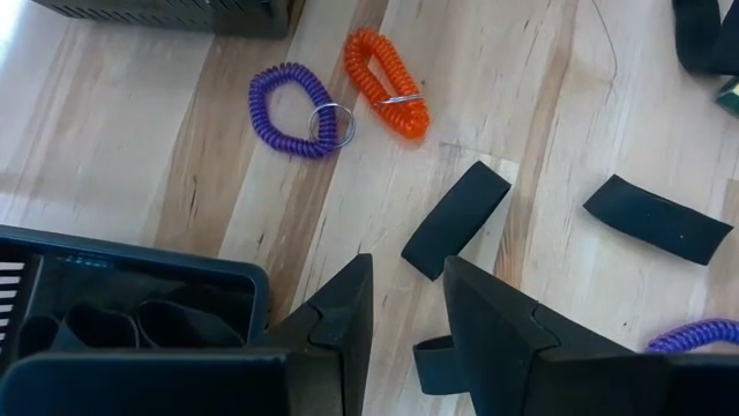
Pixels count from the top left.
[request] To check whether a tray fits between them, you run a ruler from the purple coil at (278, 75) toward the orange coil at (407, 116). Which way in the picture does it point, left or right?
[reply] right
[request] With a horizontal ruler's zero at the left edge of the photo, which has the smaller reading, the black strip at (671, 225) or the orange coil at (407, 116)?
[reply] the orange coil
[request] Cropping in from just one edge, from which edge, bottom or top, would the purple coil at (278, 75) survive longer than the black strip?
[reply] bottom
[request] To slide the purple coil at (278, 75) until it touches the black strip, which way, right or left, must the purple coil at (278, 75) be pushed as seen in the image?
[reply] right
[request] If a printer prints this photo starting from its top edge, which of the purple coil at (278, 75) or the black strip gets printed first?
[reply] the purple coil
